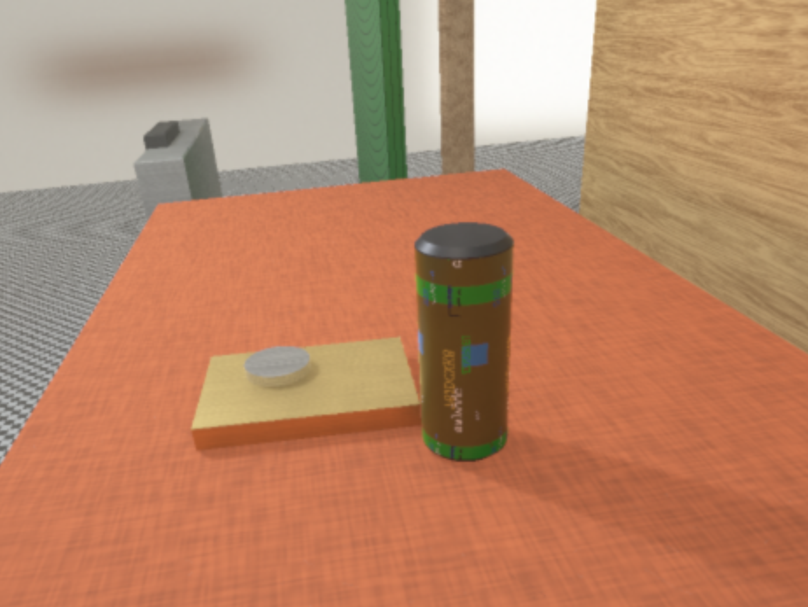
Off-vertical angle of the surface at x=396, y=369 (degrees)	90
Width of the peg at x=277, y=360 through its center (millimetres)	48
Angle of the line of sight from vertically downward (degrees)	67
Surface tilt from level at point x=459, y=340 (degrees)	90
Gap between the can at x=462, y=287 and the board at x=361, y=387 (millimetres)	7
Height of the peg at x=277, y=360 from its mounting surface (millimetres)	8
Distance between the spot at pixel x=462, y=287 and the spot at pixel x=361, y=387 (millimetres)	135
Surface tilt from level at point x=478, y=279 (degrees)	90
